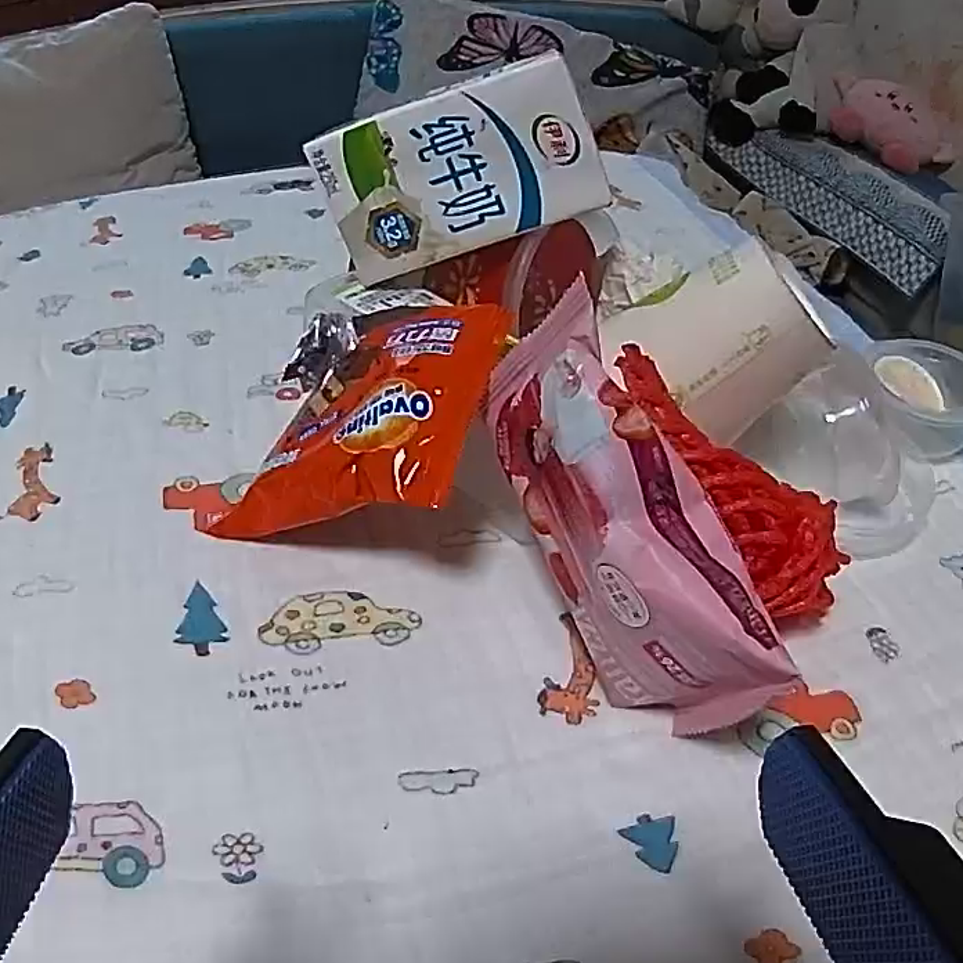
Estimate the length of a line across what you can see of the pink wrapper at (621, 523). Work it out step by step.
Physical size ≈ 12.4 cm
Opposite edges: (529, 336), (722, 726)
Size in the image = √((722 − 529)² + (726 − 336)²) = 435 px
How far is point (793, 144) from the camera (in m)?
1.222
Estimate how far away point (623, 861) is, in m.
0.210
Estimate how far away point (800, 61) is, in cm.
118.0
